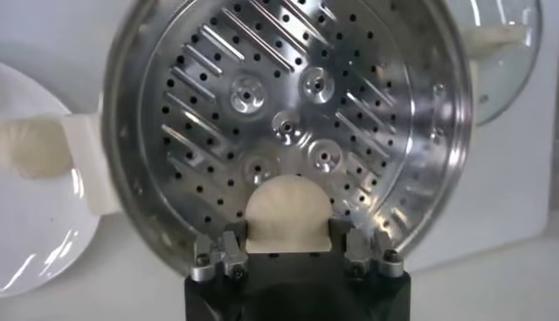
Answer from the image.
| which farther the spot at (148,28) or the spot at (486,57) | the spot at (486,57) |
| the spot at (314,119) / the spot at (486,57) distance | 37 cm |
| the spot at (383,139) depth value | 31 cm |
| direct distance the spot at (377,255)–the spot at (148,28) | 22 cm |
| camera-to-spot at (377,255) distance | 16 cm |
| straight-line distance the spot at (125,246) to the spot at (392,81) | 44 cm |
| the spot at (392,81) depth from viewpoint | 30 cm |
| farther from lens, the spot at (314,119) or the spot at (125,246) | the spot at (125,246) |
